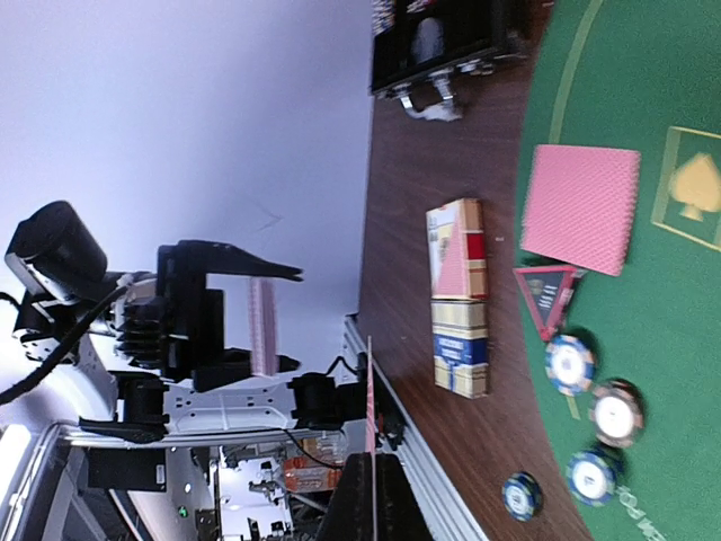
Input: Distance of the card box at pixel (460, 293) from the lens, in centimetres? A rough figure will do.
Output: Approximately 34 centimetres
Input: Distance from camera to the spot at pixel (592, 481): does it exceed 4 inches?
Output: Yes
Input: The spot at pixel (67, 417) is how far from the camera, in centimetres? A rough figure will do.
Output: Approximately 64 centimetres
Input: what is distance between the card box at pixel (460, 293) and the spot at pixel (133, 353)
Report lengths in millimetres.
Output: Approximately 271 millimetres
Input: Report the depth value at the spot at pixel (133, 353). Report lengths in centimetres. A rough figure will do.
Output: Approximately 17 centimetres
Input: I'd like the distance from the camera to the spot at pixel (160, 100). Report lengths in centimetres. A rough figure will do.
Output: Approximately 54 centimetres
